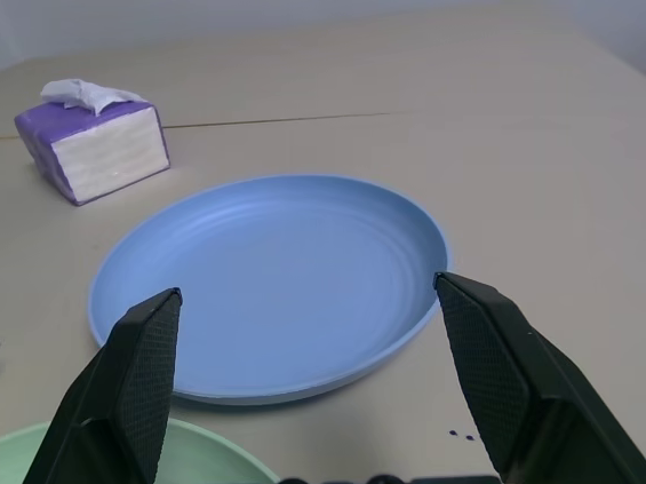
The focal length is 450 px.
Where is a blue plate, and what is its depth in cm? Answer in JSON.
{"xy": [301, 274], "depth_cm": 27.4}
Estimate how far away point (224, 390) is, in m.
0.211
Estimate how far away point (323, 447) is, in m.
0.188
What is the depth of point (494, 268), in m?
0.257
